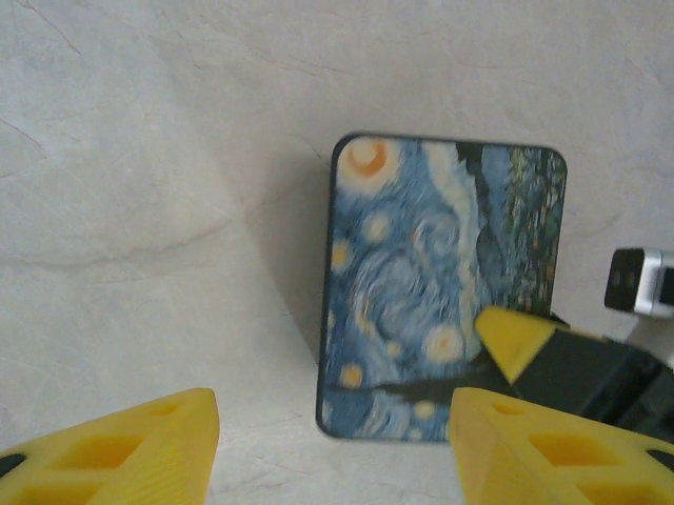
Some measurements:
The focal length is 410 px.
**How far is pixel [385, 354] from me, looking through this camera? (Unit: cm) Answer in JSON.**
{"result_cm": 23.2}

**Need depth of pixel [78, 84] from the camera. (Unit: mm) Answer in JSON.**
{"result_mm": 224}

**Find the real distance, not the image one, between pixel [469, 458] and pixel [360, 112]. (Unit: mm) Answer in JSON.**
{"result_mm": 257}

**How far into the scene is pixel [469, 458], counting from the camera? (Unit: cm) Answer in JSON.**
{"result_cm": 8.2}

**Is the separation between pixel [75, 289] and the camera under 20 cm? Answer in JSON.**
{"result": false}

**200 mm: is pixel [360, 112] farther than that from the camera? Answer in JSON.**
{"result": true}

